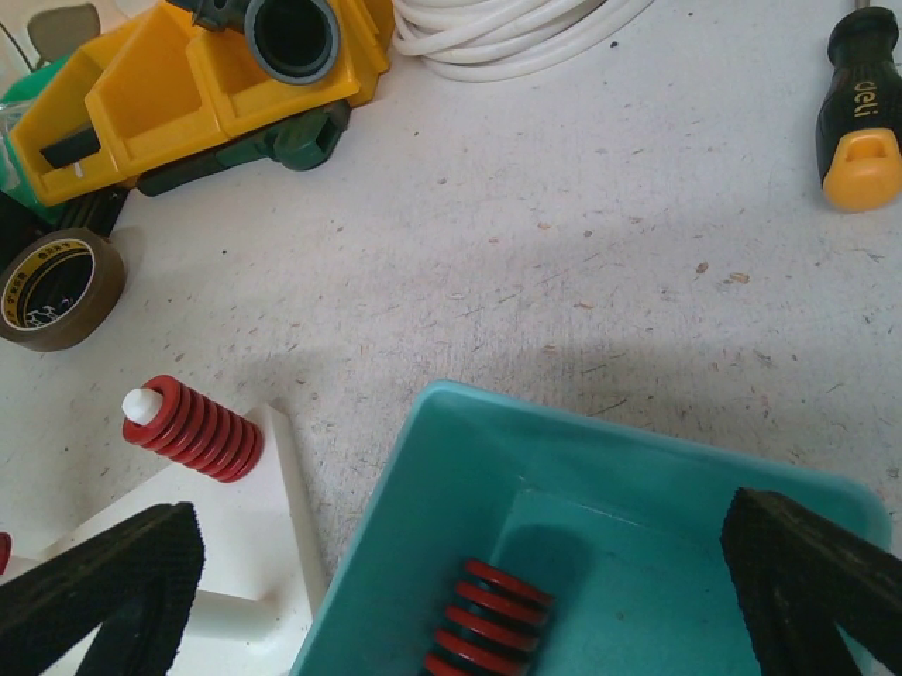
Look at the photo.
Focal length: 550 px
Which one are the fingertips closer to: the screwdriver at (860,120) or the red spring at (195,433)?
The red spring.
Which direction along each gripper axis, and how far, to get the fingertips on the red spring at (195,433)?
0.105 m left, 0.063 m down and 0.108 m forward.
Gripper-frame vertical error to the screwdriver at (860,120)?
0.054 m up.
